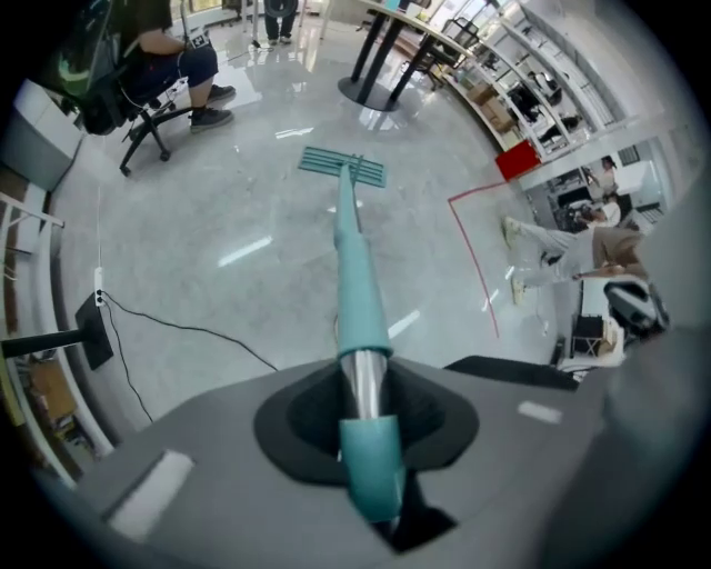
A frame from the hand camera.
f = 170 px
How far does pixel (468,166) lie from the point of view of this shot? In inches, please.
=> Roughly 39.2 in from the viewpoint.
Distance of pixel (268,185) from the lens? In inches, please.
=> Looks like 21.8 in.
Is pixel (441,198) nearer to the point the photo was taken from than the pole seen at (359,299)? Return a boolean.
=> False
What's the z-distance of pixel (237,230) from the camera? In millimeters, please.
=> 517 mm, roughly.
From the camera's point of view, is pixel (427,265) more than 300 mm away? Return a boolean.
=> True
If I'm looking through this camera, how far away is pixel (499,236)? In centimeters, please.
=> Its depth is about 106.0 cm.
